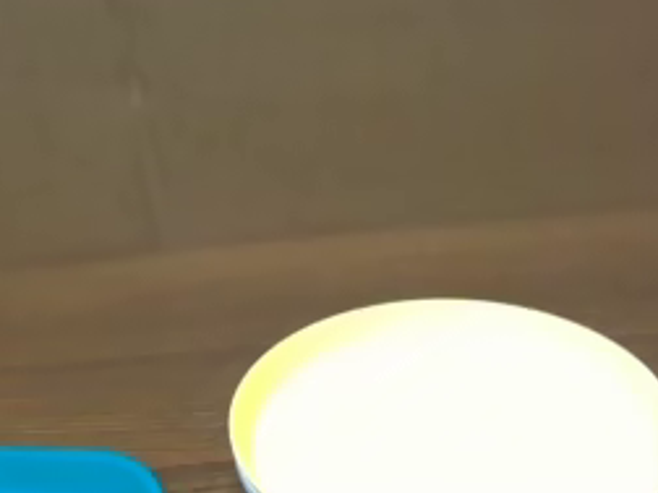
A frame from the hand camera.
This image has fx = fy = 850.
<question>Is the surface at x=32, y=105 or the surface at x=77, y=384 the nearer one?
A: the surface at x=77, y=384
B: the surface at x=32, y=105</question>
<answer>A: the surface at x=77, y=384</answer>
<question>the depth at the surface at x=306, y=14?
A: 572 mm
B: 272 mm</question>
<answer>A: 572 mm</answer>
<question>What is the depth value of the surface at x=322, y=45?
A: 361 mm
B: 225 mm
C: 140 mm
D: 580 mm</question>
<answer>D: 580 mm</answer>
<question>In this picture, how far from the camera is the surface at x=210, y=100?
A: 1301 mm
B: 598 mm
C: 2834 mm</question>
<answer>B: 598 mm</answer>
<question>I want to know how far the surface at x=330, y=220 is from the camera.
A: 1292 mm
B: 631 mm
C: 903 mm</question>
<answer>B: 631 mm</answer>
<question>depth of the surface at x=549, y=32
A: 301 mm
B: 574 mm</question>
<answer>B: 574 mm</answer>
